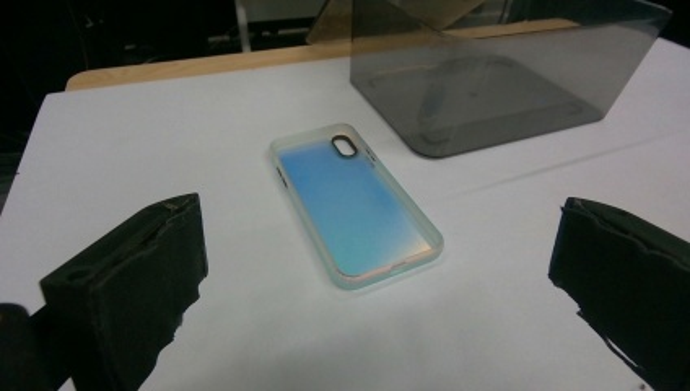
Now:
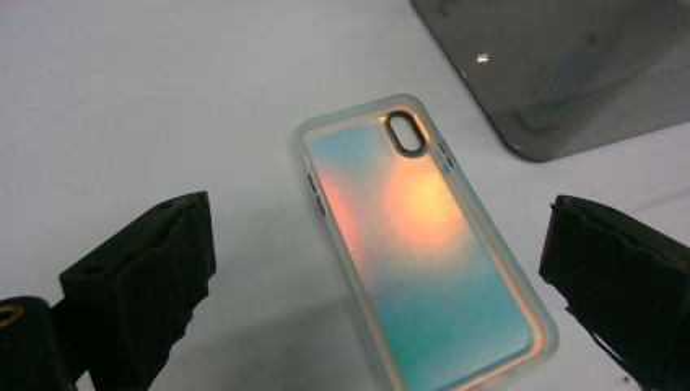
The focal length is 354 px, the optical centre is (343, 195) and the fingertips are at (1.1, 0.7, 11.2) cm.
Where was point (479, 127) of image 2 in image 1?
[396, 143]
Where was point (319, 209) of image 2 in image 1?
[284, 185]
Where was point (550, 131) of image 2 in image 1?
[443, 142]
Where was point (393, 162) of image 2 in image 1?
[335, 161]
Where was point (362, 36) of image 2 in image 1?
[316, 98]
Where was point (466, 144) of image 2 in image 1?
[386, 151]
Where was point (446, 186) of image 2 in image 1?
[372, 173]
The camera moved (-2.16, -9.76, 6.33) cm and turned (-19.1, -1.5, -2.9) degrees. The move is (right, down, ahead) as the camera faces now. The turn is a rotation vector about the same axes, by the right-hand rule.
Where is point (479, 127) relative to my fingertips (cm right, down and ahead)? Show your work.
Match in image 1: (396, 143)
Lens distortion: small
Without the rotation = (396, 143) rotated by (19.1, 1.5, 2.9) degrees = (418, 14)
Parallax in y = 14 - 127 = -113 px
Pixels from centre = 14 - 195 = -181 px
Depth = (focal length * move down - pixels from centre * move ahead) / parallax = (354 * (-9.76) - (-181) * 6.33) / (-113) = (-3455.04 - (-1145.73)) / (-113) = -2309.31 / (-113) = 20.4 cm
Right of the camera = (x - centre x) * depth / focal length = (479 - 343) * 20.4 / 354 = 7.8 cm
Down from the camera = (y - centre y) * depth / focal length = (127 - 195) * 20.4 / 354 = -3.9 cm
Offset = (right, down, depth) - fingertips = (7.8, -3.9, 20.4) - (1.1, 0.7, 11.2) = (6.7, -4.6, 9.2) cm
If I closed now, would that point be between the fingertips? no
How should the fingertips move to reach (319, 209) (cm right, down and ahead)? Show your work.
Match in image 1: (284, 185)
Lens distortion: small
Without the rotation = (284, 185) rotated by (19.1, 1.5, 2.9) degrees = (294, 58)
Parallax in y = 58 - 209 = -151 px
Pixels from centre = 58 - 195 = -137 px
Depth = (focal length * move down - pixels from centre * move ahead) / parallax = (354 * (-9.76) - (-137) * 6.33) / (-151) = (-3455.04 - (-867.21)) / (-151) = -2587.83 / (-151) = 17.1 cm
Right of the camera = (x - centre x) * depth / focal length = (319 - 343) * 17.1 / 354 = -1.2 cm
Down from the camera = (y - centre y) * depth / focal length = (209 - 195) * 17.1 / 354 = 0.7 cm
Offset = (right, down, depth) - fingertips = (-1.2, 0.7, 17.1) - (1.1, 0.7, 11.2) = (-2.3, 0.0, 5.9) cm
If I closed now, would that point be between the fingertips? no
